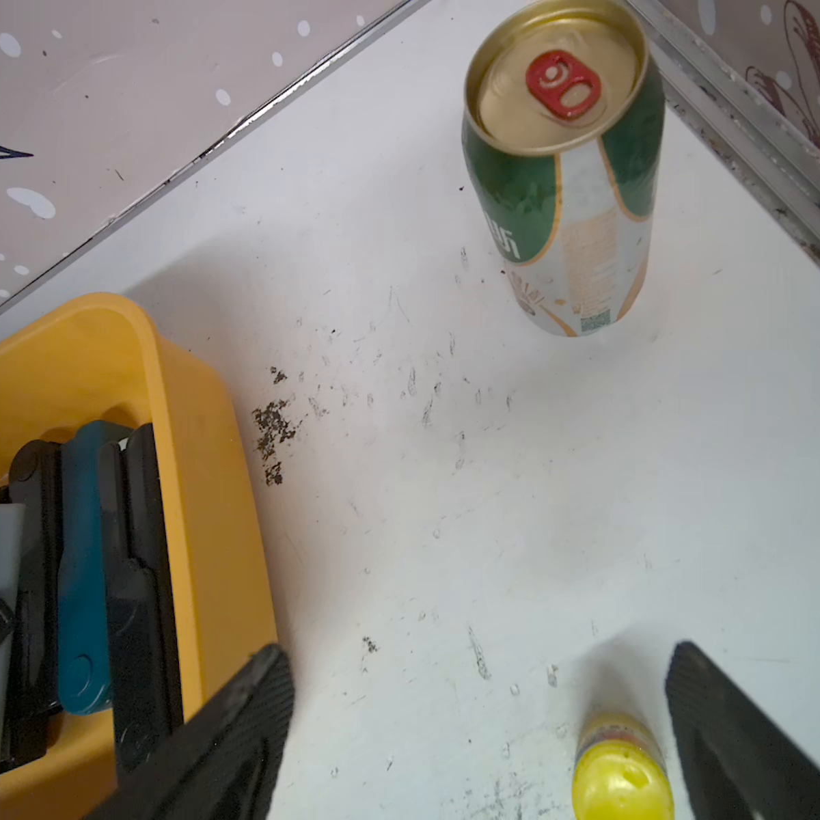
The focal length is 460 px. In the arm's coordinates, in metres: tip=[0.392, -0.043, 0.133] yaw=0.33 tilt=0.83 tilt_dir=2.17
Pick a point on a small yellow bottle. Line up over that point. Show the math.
Small yellow bottle: pixel (621, 784)
Spot straight below the gripper: (558, 617)
Offset right in the picture: about 0.023 m
Offset up in the picture: about -0.045 m
Picture right, in the arm's axes = (cos(yaw), sin(yaw)) = (cos(0.33), sin(0.33)) = (0.946, 0.324)
Picture up, in the arm's axes = (-sin(yaw), cos(yaw)) = (-0.324, 0.946)
Move = offset right * picture right + offset up * picture up = 0.023 * (0.946, 0.324) + (-0.045) * (-0.324, 0.946) = (0.036, -0.035) m
Target = tip + move = (0.392, -0.043) + (0.036, -0.035) = (0.428, -0.078) m
Distance to move = sqrt(0.036^2 + (-0.035)^2) = 0.050 m
Lined up before the move (within 0.02 m)? 0.050 >= 0.02, so no
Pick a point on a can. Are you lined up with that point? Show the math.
Can: pixel (562, 83)
Spot straight below the gripper: (558, 617)
Offset right in the picture: about 0.024 m
Offset up in the picture: about 0.143 m
Picture right, in the arm's axes = (cos(yaw), sin(yaw)) = (cos(0.33), sin(0.33)) = (0.946, 0.324)
Picture up, in the arm's axes = (-sin(yaw), cos(yaw)) = (-0.324, 0.946)
Move = offset right * picture right + offset up * picture up = 0.024 * (0.946, 0.324) + 0.143 * (-0.324, 0.946) = (-0.024, 0.143) m
Target = tip + move = (0.392, -0.043) + (-0.024, 0.143) = (0.368, 0.100) m
Distance to move = sqrt((-0.024)^2 + 0.143^2) = 0.145 m
Lined up (within 0.02 m)? 0.145 >= 0.02, so no
